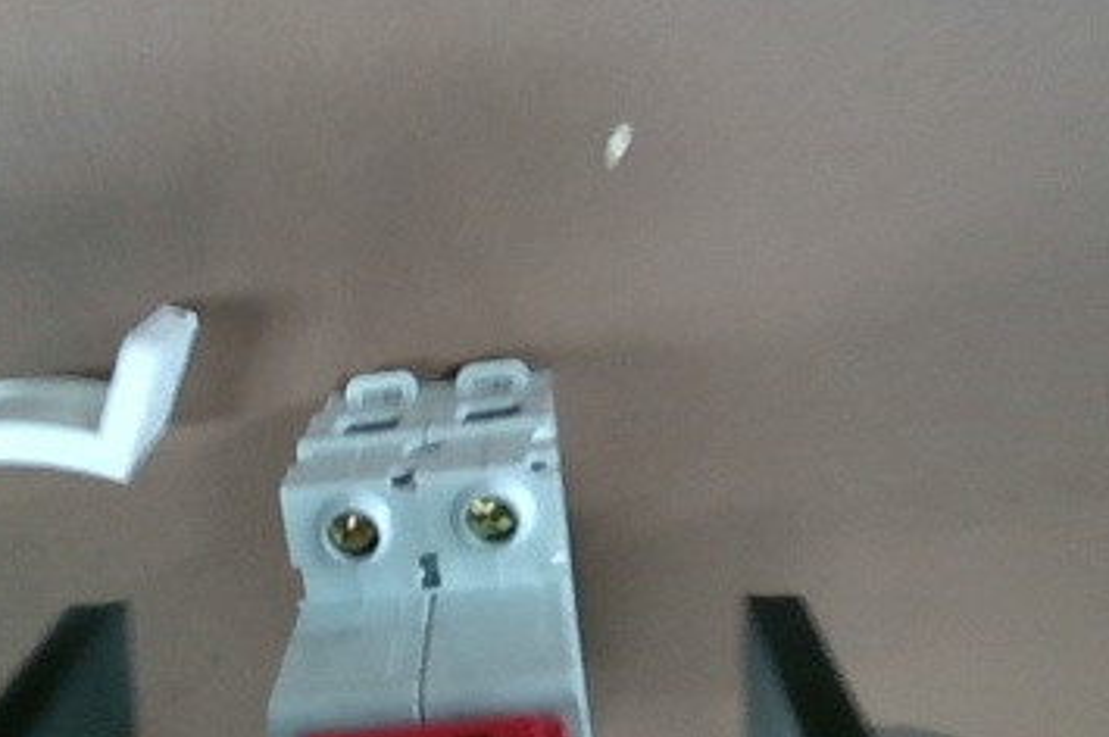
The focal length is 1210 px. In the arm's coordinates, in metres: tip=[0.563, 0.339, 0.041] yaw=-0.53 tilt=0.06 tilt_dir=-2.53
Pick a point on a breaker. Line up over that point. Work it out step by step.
Breaker: pixel (435, 691)
Where the gripper would land: (436, 635)
Error right in the picture ~ 0.003 m
Error up in the picture ~ 0.010 m, after correcting for the viewing angle (in raw pixels, the point is below the landing spot)
Picture right, in the arm's axes = (cos(yaw), sin(yaw)) = (cos(-0.53), sin(-0.53)) = (0.863, -0.506)
Picture up, in the arm's axes = (-sin(yaw), cos(yaw)) = (0.506, 0.863)
Move = error right * picture right + error up * picture up = 0.003 * (0.863, -0.506) + 0.010 * (0.506, 0.863) = (0.008, 0.007) m
New position = tip + move = (0.563, 0.339) + (0.008, 0.007) = (0.571, 0.346) m
Distance to move = sqrt(0.008**2 + 0.007**2) = 0.011 m
Lined up to begin with (within 0.02 m)? 0.011 < 0.02, so yes
